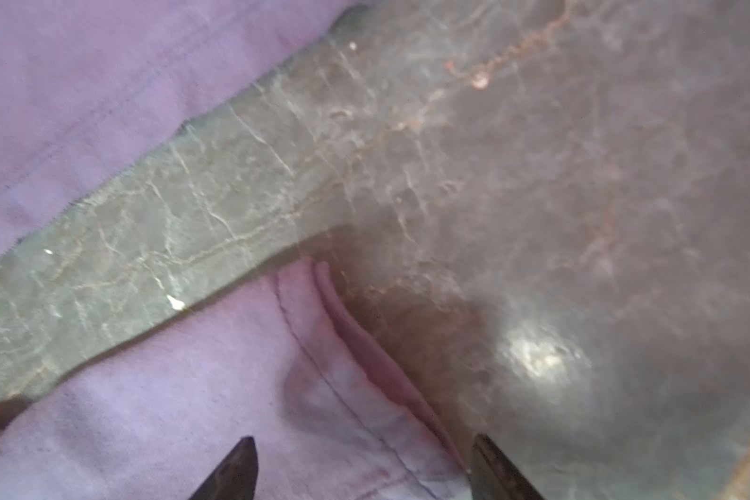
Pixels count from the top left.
<question>In the camera's picture, would you move the gripper up or down to point at the cloth at (x=52, y=87)?</question>
<answer>up</answer>
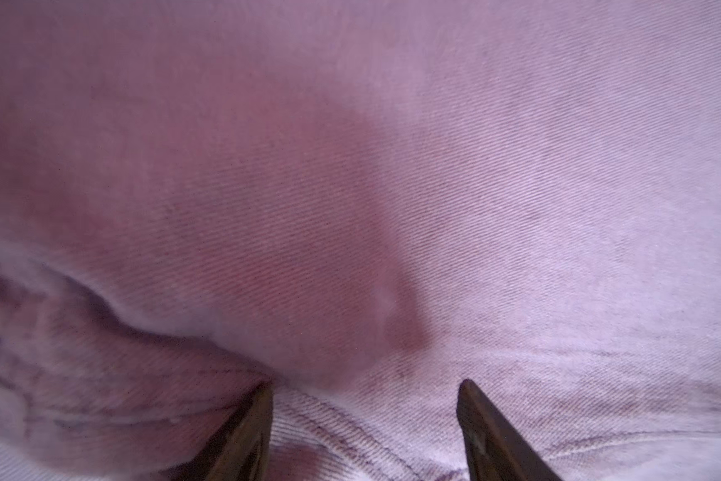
<question>In the camera's picture, would you move the gripper up or down to point at the cloth at (x=364, y=198)?</question>
<answer>up</answer>
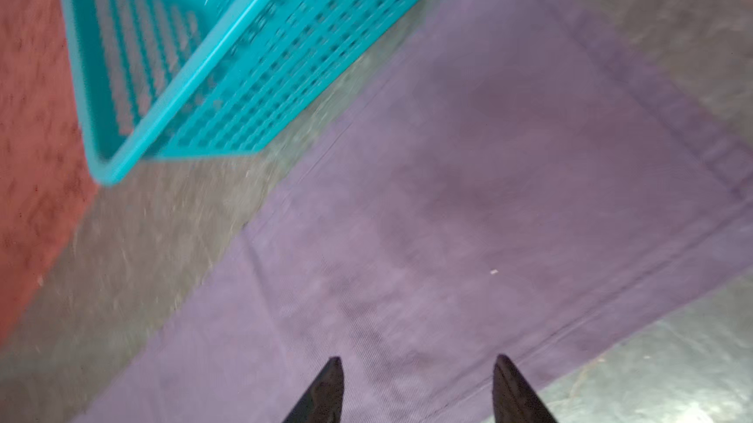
<question>In the camera's picture, would you move the gripper up or down to point at the teal perforated basket at (x=208, y=42)?</question>
<answer>up</answer>
